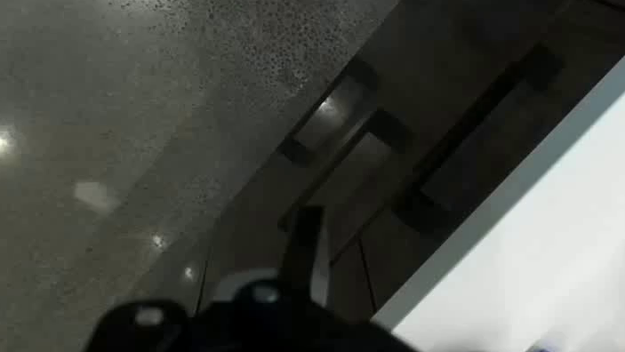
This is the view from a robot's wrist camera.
Tell me how far into the scene pixel x=82, y=30 sits, measured from the camera. Report lengths in mm. A rough figure will do. -> 1299 millimetres.
Tell me how far into the scene pixel x=307, y=255 sits, measured from the camera. Report lengths in mm. A rough figure will do. -> 133 millimetres.
Tell me how far into the scene pixel x=436, y=169 sits, measured from the camera. Report lengths in mm. A rough figure will do. -> 660 millimetres.
Tell me how far into the scene pixel x=180, y=83 sits, measured from the camera. Report lengths in mm. A rough figure will do. -> 1353 millimetres.
Tell me how far into the scene pixel x=63, y=139 sits, measured from the camera. Report lengths in mm. A rough figure will do. -> 1390 millimetres.
